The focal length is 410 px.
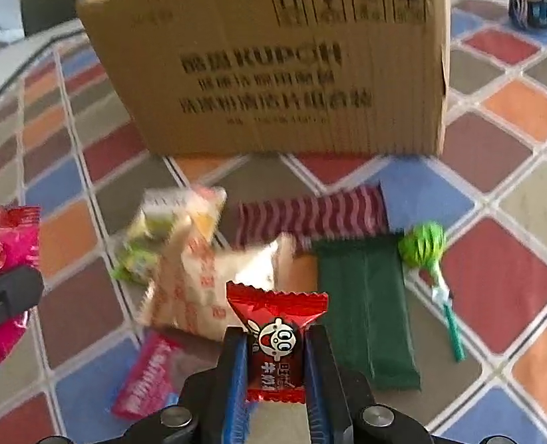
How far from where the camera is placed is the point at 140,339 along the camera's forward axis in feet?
0.759

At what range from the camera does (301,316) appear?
11.1 cm

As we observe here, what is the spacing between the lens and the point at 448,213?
237 mm

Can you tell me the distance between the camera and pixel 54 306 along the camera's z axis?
262 mm

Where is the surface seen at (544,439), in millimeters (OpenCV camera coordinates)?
(129, 103, 143)

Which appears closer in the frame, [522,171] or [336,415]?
[336,415]

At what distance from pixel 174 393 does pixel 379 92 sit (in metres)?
0.203

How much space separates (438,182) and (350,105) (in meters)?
0.077

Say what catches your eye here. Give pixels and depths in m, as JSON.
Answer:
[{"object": "green lollipop", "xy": [422, 246], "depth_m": 0.203}, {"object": "green packet", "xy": [366, 309], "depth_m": 0.201}, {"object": "pink wrapper", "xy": [146, 379], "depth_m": 0.197}, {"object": "maroon striped packet", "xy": [315, 215], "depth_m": 0.248}, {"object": "beige packet", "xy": [201, 289], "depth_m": 0.205}, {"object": "small red wrapped candy", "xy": [275, 341], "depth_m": 0.107}]

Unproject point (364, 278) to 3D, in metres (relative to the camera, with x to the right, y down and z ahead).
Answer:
(0.048, 0.030, 0.212)

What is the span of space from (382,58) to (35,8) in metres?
1.048

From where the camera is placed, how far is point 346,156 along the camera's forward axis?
0.286 m

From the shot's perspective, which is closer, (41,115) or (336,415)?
(336,415)

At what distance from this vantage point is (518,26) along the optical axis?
361mm

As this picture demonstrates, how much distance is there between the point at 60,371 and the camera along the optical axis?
227 mm

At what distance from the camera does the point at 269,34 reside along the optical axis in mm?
216

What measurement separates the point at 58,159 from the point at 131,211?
14.9 cm

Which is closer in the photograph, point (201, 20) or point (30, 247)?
point (30, 247)
